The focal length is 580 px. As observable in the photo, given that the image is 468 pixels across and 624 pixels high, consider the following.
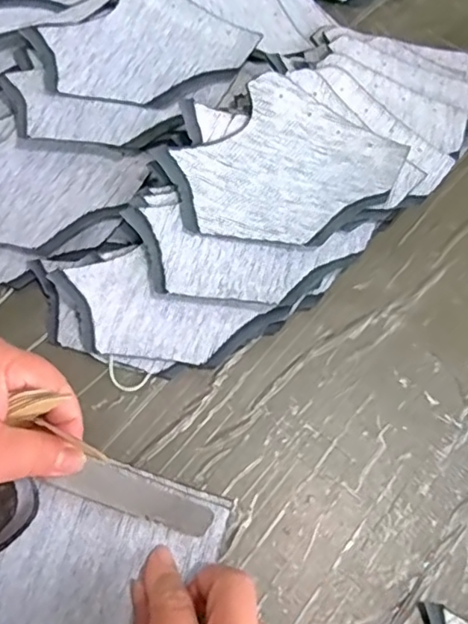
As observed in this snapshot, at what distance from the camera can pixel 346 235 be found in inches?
13.53

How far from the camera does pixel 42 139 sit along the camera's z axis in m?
0.353

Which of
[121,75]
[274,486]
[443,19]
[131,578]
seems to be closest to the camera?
[131,578]

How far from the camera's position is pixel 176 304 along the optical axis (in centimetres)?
34.0

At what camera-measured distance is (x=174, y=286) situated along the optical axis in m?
0.329

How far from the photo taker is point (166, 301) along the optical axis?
340mm

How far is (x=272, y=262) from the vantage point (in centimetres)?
33.9

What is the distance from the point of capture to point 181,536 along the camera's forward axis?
306 mm

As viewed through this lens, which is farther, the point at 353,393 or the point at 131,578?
the point at 353,393

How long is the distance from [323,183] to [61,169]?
163 mm

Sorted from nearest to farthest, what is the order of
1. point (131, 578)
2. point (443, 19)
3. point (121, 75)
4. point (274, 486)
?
point (131, 578)
point (274, 486)
point (121, 75)
point (443, 19)

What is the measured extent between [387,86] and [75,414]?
0.285 meters

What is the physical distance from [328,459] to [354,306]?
95 millimetres

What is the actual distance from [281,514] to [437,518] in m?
0.086

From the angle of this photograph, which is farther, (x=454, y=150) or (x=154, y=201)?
(x=454, y=150)

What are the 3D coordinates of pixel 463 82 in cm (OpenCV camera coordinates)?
(16.1, -16.1, 40.6)

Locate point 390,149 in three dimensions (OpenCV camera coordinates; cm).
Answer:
(9.5, -9.9, 35.3)

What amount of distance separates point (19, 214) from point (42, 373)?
12.5 cm

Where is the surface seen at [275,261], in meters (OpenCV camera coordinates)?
(0.024, -0.030, 0.339)

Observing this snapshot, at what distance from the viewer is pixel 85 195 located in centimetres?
35.1

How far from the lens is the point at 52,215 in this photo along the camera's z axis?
1.148 feet

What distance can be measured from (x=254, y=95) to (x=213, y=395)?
0.180 meters

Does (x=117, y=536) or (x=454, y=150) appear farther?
(x=454, y=150)
